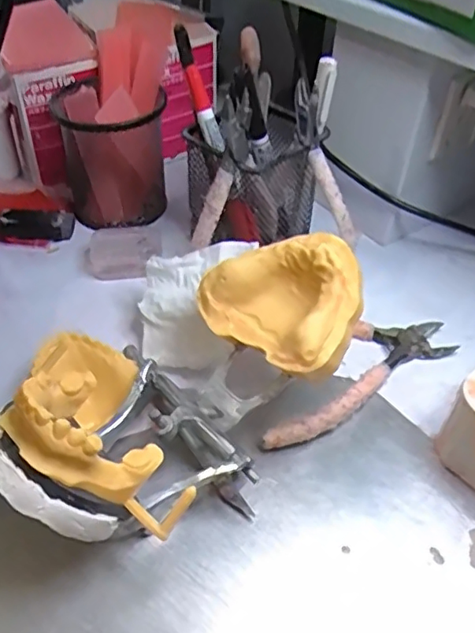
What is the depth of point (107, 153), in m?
0.433
